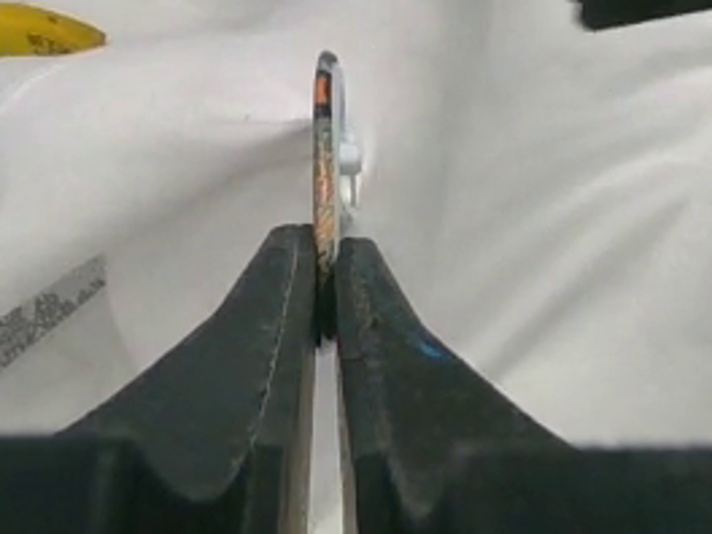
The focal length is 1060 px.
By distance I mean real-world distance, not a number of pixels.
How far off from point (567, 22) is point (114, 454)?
401 millimetres

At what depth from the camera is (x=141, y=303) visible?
335mm

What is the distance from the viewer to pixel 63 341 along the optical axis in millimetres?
333

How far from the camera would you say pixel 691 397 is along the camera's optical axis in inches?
15.52

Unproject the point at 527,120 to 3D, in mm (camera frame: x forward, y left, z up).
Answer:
(398, -65, 56)

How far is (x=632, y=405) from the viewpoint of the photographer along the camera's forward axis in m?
0.386

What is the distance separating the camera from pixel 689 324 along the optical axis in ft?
1.311

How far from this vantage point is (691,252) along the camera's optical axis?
406 mm

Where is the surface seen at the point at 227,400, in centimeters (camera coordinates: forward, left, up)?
(8.9, 1.1, -1.1)

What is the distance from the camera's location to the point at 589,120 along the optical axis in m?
0.405

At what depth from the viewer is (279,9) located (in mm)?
374

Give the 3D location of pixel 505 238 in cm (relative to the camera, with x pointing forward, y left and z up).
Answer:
(38.4, -5.4, 1.1)

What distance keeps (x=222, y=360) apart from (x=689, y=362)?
32.8cm

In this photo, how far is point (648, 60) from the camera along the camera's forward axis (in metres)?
0.419
